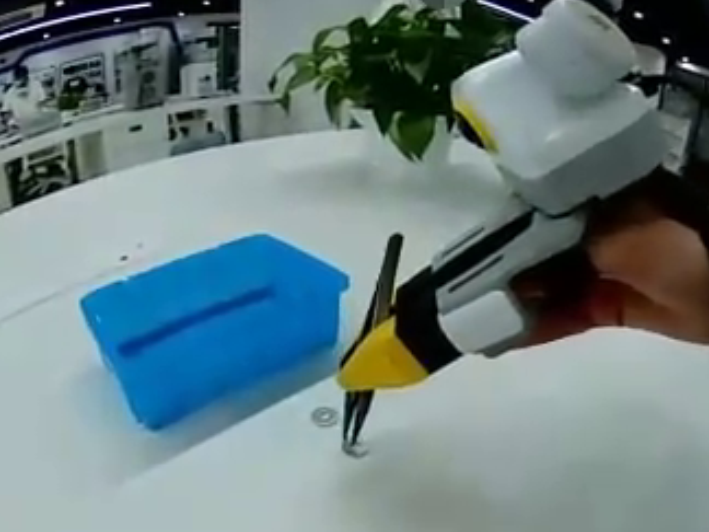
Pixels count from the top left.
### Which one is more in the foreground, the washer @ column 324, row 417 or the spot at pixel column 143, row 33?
washer @ column 324, row 417

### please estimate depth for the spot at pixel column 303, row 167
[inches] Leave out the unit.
32.8

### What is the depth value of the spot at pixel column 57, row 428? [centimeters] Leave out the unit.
24.9

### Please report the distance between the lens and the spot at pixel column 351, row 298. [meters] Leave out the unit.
0.399

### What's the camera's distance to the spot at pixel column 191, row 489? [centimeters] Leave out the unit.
21.5

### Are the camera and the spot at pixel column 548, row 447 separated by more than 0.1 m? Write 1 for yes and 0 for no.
1

